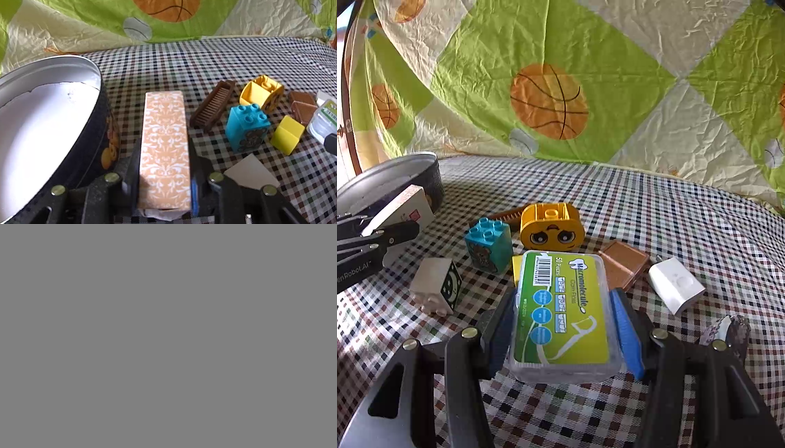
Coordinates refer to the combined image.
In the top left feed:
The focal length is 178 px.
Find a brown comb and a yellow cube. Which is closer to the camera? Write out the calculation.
Brown comb: pixel (213, 110), depth ≈ 20.2 cm
Yellow cube: pixel (287, 134), depth ≈ 14.6 cm
Compare the depths: 14.6 < 20.2
Answer: yellow cube
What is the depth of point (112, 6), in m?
0.320
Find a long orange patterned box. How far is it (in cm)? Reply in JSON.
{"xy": [165, 150], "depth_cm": 9.0}
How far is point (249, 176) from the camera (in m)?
0.114
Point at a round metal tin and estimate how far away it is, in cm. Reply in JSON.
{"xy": [24, 130], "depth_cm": 19.3}
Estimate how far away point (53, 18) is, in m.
0.308
